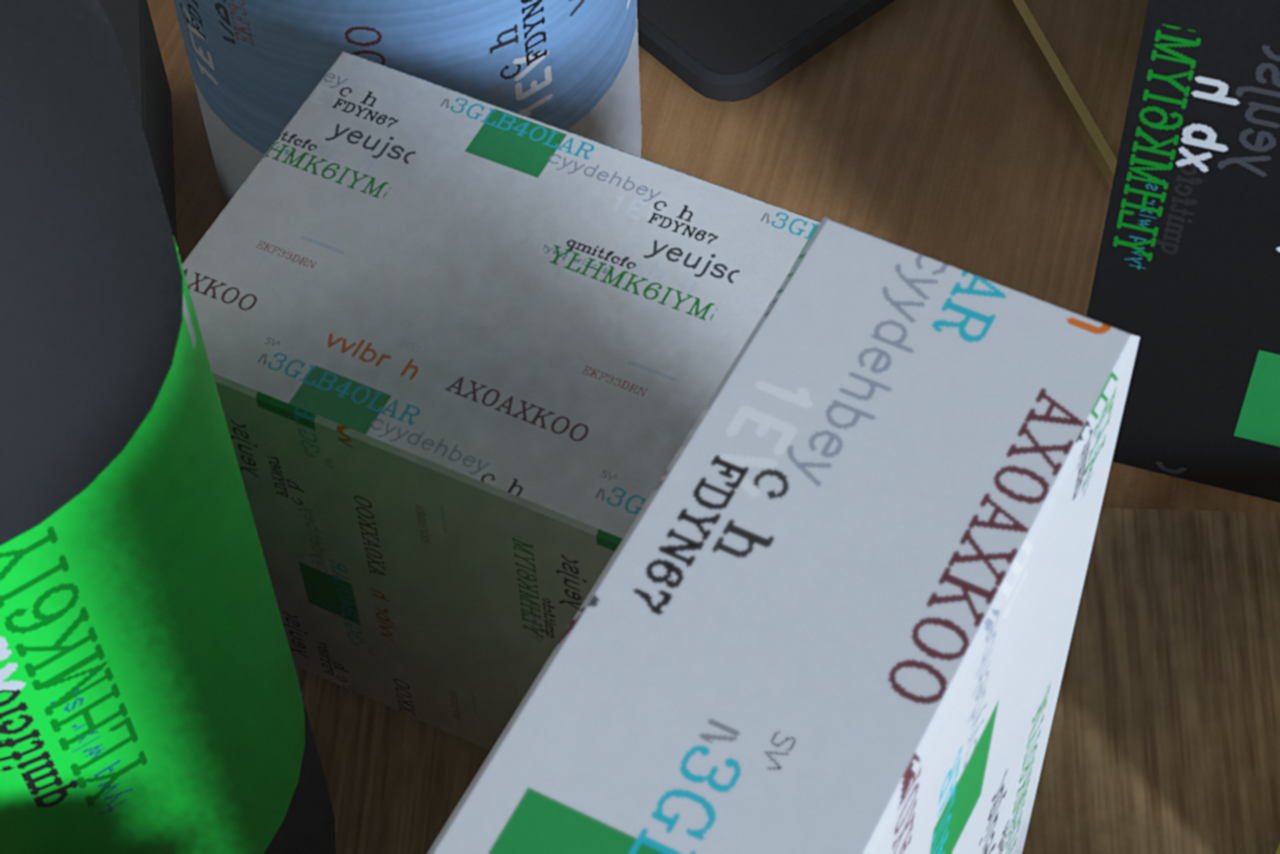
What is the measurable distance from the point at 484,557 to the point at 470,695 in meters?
0.049

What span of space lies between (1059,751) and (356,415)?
0.144m

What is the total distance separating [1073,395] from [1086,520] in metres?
0.028

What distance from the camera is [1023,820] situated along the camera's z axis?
34.8 cm

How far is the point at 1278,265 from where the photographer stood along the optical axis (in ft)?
1.354

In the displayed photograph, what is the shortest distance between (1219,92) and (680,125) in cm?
16.0

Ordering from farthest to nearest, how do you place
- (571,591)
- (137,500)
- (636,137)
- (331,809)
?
(636,137), (331,809), (571,591), (137,500)

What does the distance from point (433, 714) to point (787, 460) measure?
0.197 metres

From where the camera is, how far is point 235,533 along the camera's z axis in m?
0.340

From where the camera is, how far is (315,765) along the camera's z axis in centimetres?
40.9

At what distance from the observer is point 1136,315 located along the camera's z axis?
0.434 m

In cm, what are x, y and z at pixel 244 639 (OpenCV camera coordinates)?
(-5.6, 3.0, 35.1)

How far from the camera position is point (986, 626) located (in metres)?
0.242

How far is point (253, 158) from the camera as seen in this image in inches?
18.60

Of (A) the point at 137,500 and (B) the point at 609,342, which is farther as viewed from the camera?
(B) the point at 609,342

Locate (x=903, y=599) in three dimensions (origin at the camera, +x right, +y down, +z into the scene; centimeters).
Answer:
(2.6, 1.7, 24.4)

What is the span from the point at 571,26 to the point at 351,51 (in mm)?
42

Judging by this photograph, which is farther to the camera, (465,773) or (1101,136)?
(1101,136)

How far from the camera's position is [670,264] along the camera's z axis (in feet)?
1.273

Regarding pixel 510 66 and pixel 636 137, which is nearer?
pixel 510 66

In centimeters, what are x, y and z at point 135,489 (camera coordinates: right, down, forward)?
(-6.1, 0.8, 30.2)

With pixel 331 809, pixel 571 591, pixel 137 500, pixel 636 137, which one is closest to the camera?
pixel 137 500

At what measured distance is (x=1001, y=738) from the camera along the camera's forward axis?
0.286m
